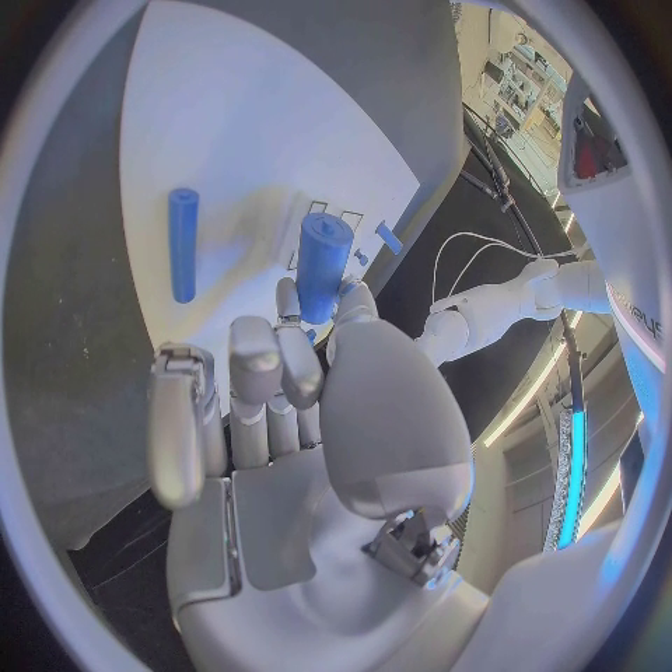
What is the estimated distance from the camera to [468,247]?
22.02 inches

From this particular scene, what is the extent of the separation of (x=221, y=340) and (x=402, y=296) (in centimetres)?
70.9

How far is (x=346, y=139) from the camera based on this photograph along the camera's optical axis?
11.3 centimetres

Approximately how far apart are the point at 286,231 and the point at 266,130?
0.222ft

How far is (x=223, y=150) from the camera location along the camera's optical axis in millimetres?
65

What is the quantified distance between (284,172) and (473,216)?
0.757 metres

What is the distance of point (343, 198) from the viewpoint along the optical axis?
162 millimetres

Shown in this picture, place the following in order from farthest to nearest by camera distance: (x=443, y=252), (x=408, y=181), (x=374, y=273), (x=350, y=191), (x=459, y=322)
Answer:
(x=443, y=252), (x=374, y=273), (x=459, y=322), (x=408, y=181), (x=350, y=191)

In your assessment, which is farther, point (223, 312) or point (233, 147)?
point (223, 312)

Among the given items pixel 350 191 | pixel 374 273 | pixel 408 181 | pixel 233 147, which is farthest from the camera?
pixel 374 273

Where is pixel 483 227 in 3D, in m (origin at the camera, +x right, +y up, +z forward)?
(0.572, 0.319, 0.513)

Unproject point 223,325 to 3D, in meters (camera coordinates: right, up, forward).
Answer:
(-0.092, 0.007, 0.151)

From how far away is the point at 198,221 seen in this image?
0.080 m

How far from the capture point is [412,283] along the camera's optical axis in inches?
27.45

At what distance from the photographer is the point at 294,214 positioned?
132 mm

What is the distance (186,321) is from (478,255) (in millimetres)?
816

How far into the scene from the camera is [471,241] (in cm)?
55.0

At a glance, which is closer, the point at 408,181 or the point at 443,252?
the point at 408,181

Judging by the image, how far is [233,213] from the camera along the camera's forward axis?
0.307 feet

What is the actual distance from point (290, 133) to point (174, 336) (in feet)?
0.438

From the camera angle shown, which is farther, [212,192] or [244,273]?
[244,273]

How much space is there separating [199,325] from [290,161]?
4.52 inches

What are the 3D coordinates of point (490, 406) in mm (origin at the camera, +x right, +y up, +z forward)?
(843, -298, 741)
